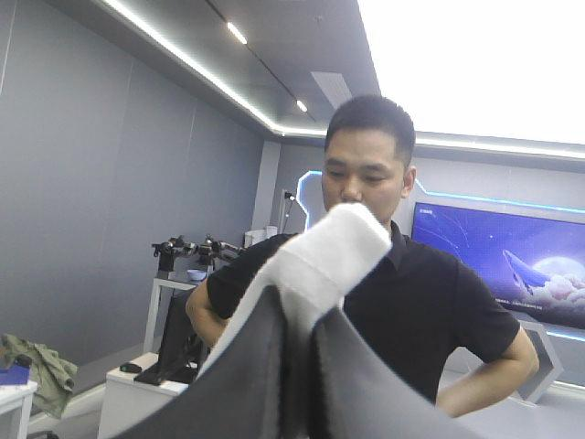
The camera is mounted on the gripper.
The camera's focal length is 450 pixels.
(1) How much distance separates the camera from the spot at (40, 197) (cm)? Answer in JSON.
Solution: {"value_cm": 285.4}
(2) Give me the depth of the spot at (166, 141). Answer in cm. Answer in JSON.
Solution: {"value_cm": 395.9}
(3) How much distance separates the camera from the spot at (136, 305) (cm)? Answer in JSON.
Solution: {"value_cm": 383.8}
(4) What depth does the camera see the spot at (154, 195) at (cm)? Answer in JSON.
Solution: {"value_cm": 386.9}
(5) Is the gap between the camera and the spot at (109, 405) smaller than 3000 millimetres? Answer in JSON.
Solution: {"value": true}
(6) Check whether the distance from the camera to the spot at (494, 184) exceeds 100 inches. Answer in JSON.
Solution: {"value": true}
